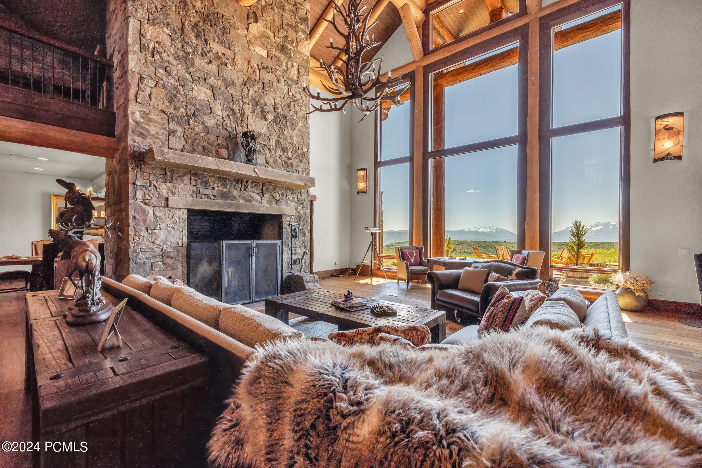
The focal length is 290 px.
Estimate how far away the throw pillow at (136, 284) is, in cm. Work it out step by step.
Edges: (125, 277), (151, 288)
Real span ≈ 22.7 cm
Apparent span = √((151 - 125)² + (288 - 277)²) = 28 px
Distance from the camera = focal length × real span / apparent span = 290 × 22.7 / 28 = 235.1 cm
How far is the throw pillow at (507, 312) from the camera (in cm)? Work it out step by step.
Edges: (478, 332), (545, 295)
Real span ≈ 46.7 cm
Apparent span = √((545 - 478)² + (332 - 295)²) = 77 px
Distance from the camera = focal length × real span / apparent span = 290 × 46.7 / 77 = 175.9 cm
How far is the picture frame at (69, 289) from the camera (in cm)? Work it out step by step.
Edges: (67, 276), (59, 298)
Real span ≈ 16.1 cm
Apparent span = √((67 - 59)² + (298 - 276)²) = 23 px
Distance from the camera = focal length × real span / apparent span = 290 × 16.1 / 23 = 203.0 cm
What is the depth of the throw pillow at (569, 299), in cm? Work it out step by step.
Edges: (547, 297), (583, 319)
Real span ≈ 26.3 cm
Apparent span = √((583 - 547)² + (319 - 297)²) = 42 px
Distance from the camera = focal length × real span / apparent span = 290 × 26.3 / 42 = 181.6 cm
